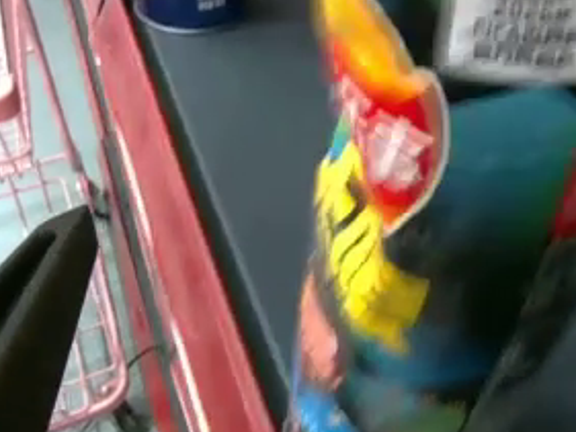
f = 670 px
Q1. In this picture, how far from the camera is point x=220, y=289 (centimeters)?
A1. 26.7 cm

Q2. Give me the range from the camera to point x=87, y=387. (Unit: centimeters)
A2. 115.1 cm

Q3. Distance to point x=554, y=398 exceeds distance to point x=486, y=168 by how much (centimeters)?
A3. 13.6 cm

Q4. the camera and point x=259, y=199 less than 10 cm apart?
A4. Nope

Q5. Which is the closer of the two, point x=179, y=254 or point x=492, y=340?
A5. Point x=492, y=340

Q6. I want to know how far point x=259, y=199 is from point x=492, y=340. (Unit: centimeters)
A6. 19.3 cm

